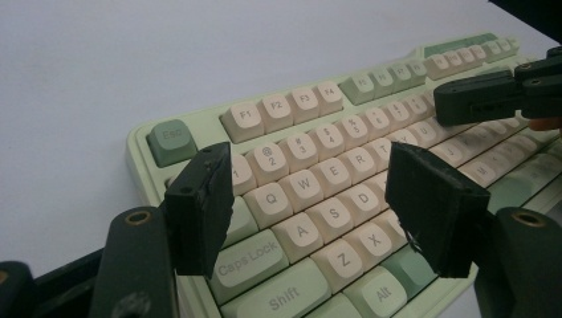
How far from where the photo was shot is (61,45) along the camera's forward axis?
0.21 metres

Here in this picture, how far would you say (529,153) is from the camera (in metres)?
0.19

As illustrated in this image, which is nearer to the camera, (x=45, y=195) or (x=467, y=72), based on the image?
(x=45, y=195)

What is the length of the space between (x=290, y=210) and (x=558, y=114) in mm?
153

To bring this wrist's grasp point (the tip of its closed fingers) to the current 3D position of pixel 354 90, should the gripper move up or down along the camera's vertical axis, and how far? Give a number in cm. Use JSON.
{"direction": "up", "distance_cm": 4.6}

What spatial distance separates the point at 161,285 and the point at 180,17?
0.874 ft

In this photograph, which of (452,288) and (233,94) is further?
(233,94)

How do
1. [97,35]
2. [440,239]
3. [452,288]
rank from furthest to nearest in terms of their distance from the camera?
[97,35] → [452,288] → [440,239]

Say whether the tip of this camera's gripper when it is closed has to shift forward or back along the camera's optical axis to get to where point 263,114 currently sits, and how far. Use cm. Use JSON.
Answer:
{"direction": "forward", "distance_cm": 4.3}

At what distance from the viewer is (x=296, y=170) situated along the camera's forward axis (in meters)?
0.14

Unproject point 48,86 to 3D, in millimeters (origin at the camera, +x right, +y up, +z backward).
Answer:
(-149, 46, -183)

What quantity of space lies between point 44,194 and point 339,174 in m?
0.15

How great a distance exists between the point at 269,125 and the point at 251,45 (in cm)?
13.0

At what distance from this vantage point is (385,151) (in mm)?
163

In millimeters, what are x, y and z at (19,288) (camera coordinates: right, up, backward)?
(-46, -23, -51)

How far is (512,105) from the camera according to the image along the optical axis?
0.16 m

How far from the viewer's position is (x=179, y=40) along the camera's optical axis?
23.8 cm

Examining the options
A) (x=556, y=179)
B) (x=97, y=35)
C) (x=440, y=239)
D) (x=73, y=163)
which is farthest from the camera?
(x=97, y=35)

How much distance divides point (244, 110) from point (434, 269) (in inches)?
4.29

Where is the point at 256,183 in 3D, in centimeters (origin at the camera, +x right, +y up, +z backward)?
(-1.1, -1.1, -13.5)

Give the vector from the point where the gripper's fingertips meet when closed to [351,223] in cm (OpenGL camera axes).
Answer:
(2.3, -2.8, -2.3)

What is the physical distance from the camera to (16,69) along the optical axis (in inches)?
7.32

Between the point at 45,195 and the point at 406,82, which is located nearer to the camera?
the point at 45,195

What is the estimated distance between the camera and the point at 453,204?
7.0 centimetres

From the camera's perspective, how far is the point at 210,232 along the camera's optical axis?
7.4 centimetres

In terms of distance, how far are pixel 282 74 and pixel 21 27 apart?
19.6cm

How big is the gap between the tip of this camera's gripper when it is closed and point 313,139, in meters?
0.05
